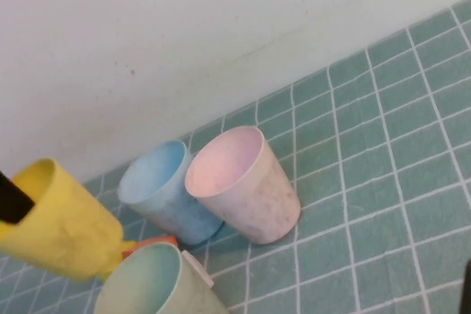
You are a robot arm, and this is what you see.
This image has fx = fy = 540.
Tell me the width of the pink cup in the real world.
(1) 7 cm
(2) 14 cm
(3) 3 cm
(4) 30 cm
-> 1
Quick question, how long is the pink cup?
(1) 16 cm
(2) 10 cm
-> 2
